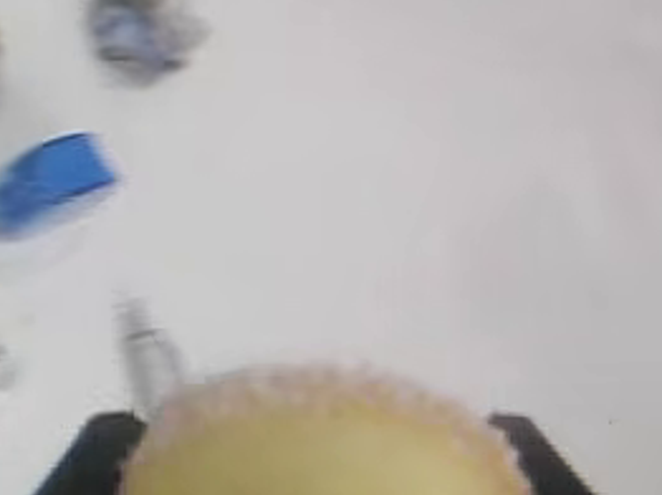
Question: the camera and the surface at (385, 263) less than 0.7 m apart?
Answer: Yes

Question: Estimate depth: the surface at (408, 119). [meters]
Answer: The range from the camera to the surface at (408, 119) is 0.504 m.

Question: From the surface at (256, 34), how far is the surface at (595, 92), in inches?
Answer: As the crow flies, the surface at (256, 34) to the surface at (595, 92) is 7.5 in.

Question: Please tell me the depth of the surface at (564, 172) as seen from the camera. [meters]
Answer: The estimated depth of the surface at (564, 172) from the camera is 0.552 m.

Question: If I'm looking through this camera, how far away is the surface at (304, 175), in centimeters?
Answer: From the lens, the surface at (304, 175) is about 46.0 cm away.

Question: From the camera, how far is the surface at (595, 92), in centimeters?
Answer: The distance between the lens and the surface at (595, 92) is 58.6 cm.

